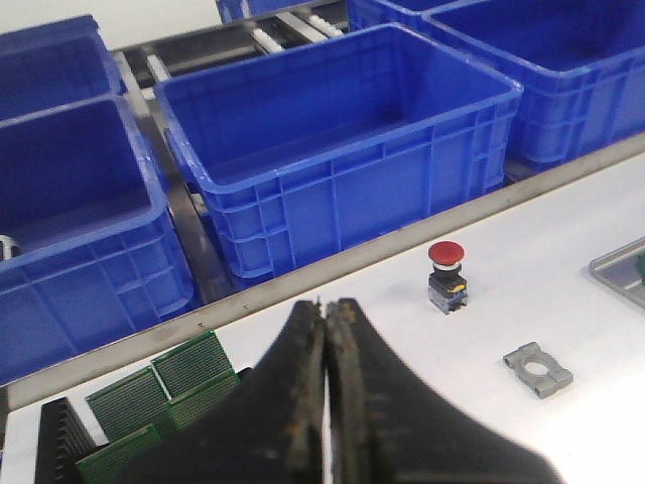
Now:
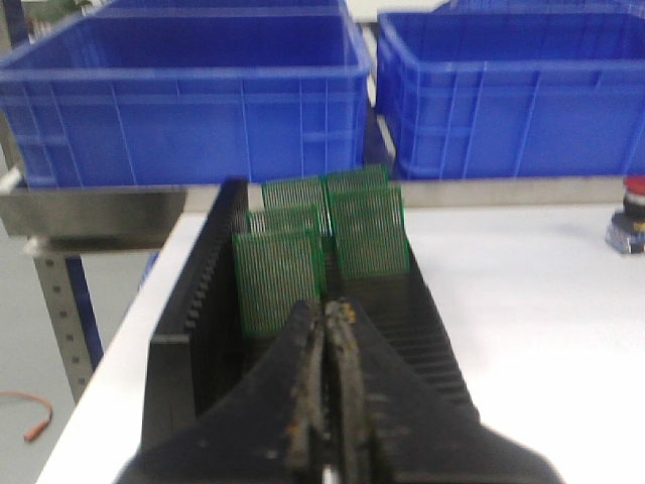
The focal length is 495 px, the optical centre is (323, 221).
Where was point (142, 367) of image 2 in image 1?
out of view
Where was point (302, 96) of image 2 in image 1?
[99, 259]
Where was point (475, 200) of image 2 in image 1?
[311, 278]
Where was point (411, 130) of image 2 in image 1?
[230, 240]
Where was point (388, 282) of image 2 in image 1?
hidden
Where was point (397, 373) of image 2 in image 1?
on the gripper
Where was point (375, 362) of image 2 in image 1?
on the gripper
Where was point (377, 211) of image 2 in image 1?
[214, 394]
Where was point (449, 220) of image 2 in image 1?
hidden
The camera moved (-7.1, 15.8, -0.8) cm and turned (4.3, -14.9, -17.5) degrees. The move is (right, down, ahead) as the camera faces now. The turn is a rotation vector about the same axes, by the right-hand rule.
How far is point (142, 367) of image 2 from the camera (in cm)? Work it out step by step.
In image 1: out of view, so can't triangulate
Depth: about 36.5 cm
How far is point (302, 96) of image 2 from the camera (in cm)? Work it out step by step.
In image 1: (99, 259)
Lens distortion: small
Without the rotation = (99, 259) rotated by (-4.3, 14.9, 17.5) degrees = (232, 246)
Disparity in y = 246 - 96 = 150 px
Pixels from centre = 246 - 221 = 25 px
Depth = (focal length * move down - pixels from centre * move ahead) / disparity = (495 * 15.8 - 25 * (-0.8)) / 150 = (7821 - (-20)) / 150 = 7841 / 150 = 52.3 cm
